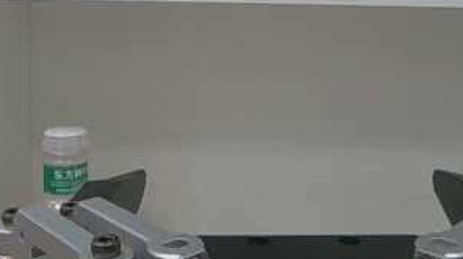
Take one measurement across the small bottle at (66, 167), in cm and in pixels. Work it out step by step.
True size ≈ 4.1 cm
Edges: (43, 167), (86, 167)
Apparent size = 86 − 43 = 43 px
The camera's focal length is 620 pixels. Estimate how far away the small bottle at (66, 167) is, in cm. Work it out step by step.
Distance = focal length × true size ÷ apparent size = 620 × 4.1 ÷ 43 = 59.1 cm
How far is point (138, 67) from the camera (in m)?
0.769
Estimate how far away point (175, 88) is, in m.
0.773
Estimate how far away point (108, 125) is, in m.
0.774
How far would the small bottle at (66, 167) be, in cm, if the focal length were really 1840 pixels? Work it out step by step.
Distance = focal length × true size ÷ apparent size = 1840 × 4.1 ÷ 43 = 175.4 cm
